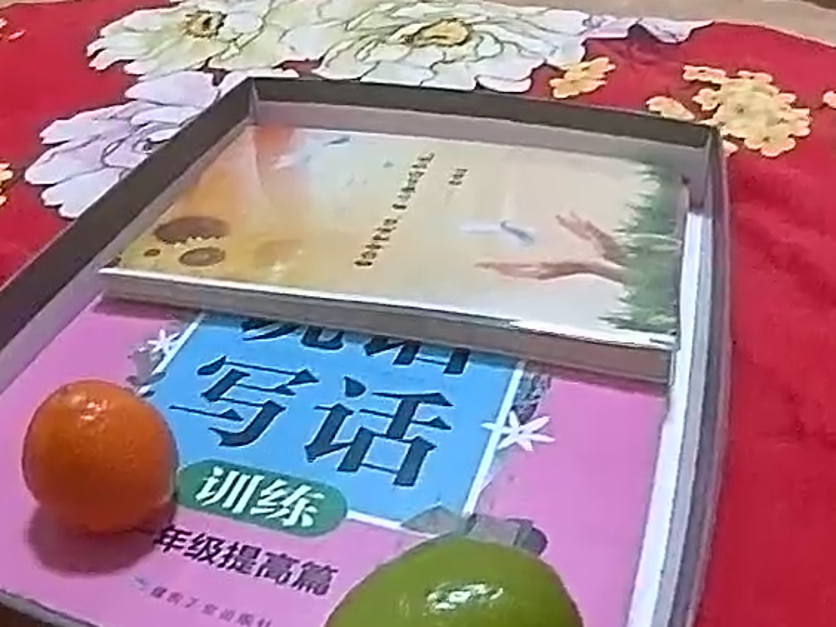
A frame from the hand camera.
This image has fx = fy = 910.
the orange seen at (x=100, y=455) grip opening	0.04 m
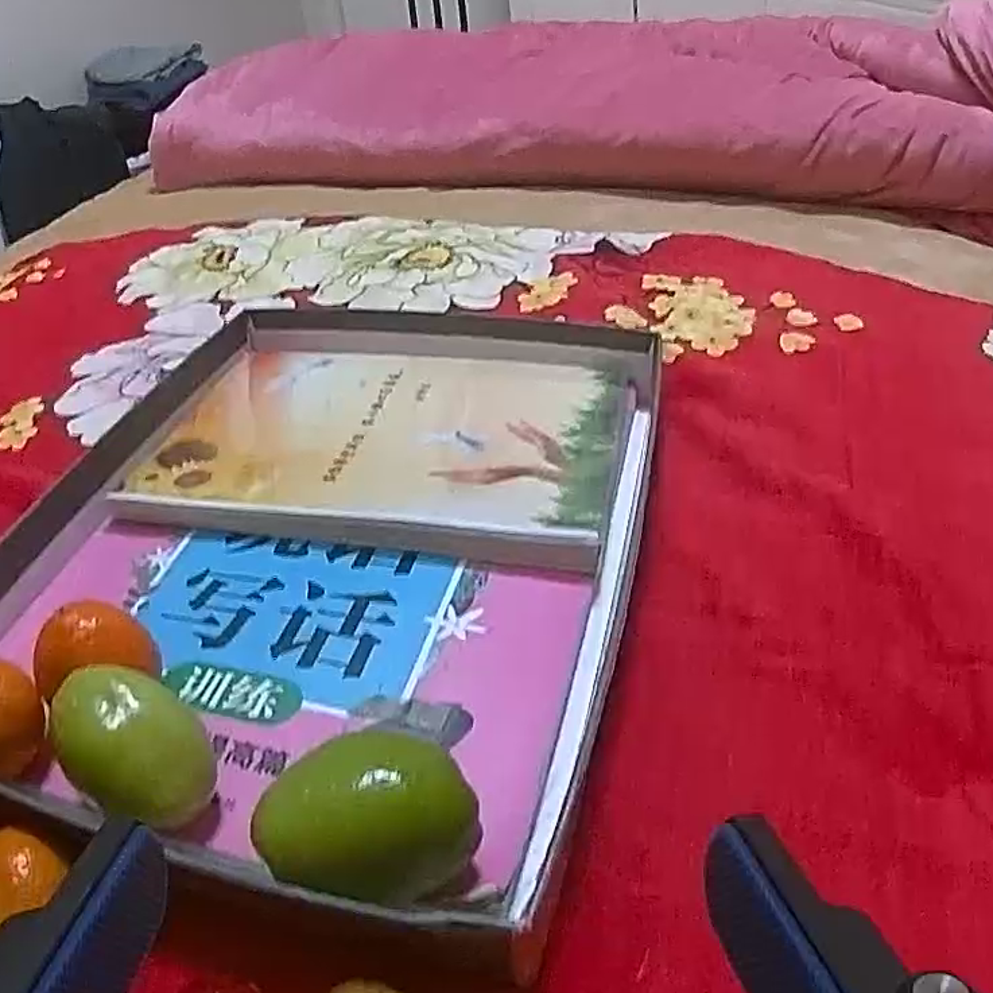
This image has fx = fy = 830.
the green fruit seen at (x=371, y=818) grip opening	0.05 m
